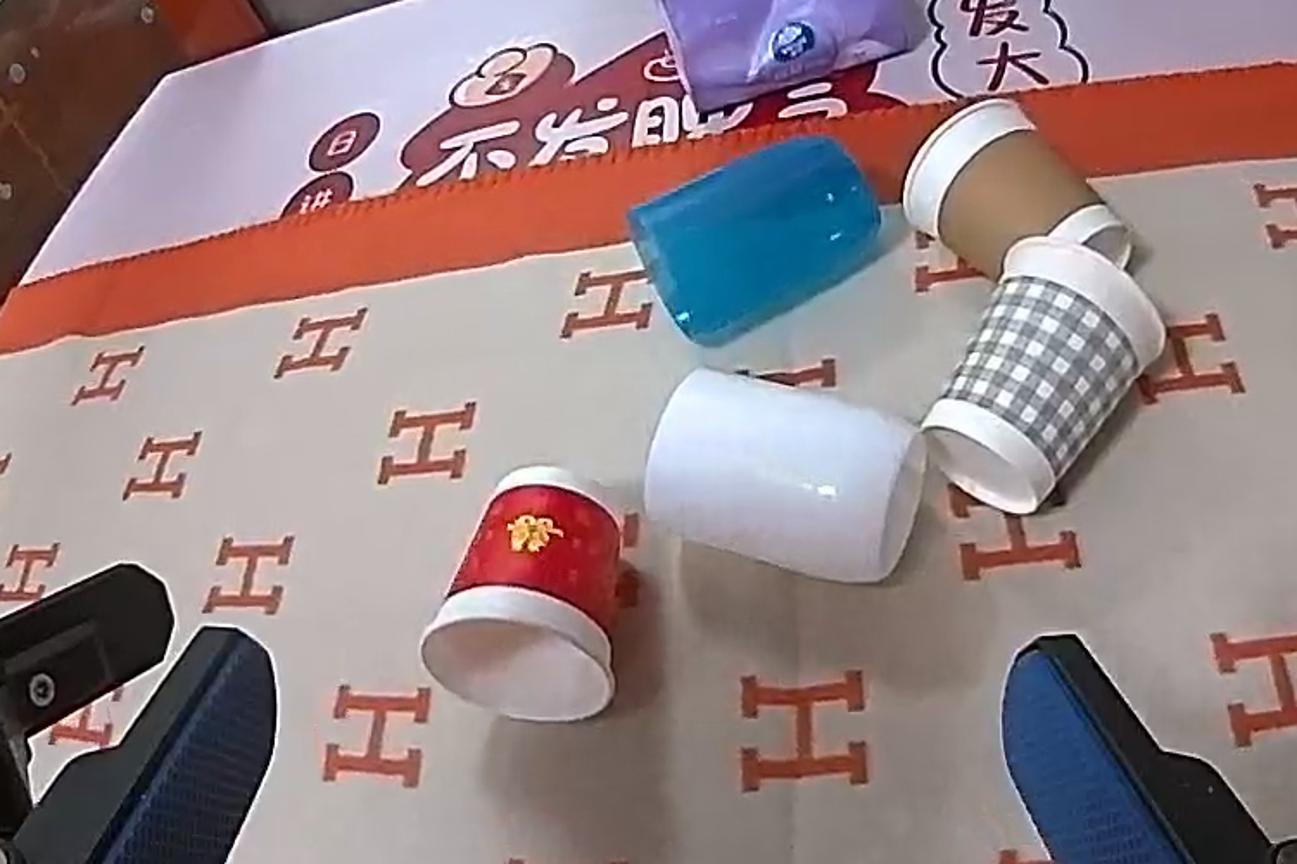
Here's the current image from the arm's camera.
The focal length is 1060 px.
Reading the image from its left edge, does the blue plastic cup near 752,241 come later than the grey checked cup near 1045,379?
No.
Printing this photo line by line beginning at the top, would the brown paper cup near 1007,194 start printing later than the grey checked cup near 1045,379?
No.
Listing them left to right as the camera sees them, which should I name first, the blue plastic cup near 752,241 or the grey checked cup near 1045,379?
The blue plastic cup.
Suppose the red paper cup near 527,600 were placed in the purple tissue pack's spot. Would it appear larger in the camera image than it does now?
No.
If the aim is to nudge the red paper cup near 527,600 so it ends up further from the purple tissue pack, should the gripper contact the red paper cup near 527,600 on its right or left side from the camera's perspective?
Right.
If I push the brown paper cup near 1007,194 from its right side, will it move toward the centre or away from the centre of the photo?
Toward the centre.
